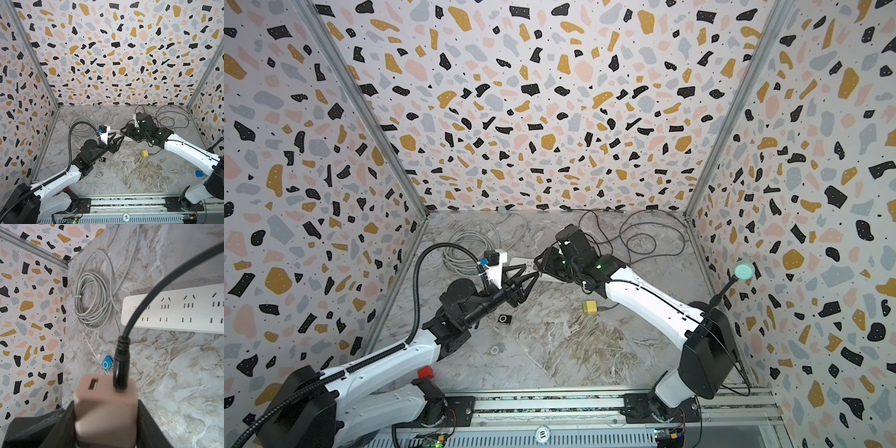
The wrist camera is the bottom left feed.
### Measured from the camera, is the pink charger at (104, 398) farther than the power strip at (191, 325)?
No

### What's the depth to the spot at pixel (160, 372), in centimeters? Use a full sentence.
From the lens, the spot at pixel (160, 372) is about 29.2 cm away.

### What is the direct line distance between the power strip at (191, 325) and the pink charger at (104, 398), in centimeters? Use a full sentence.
The pink charger at (104, 398) lies at a distance from the power strip at (191, 325) of about 22.3 cm.

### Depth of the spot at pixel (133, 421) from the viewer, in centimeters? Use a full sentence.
The spot at pixel (133, 421) appears at a camera distance of 7.3 cm.

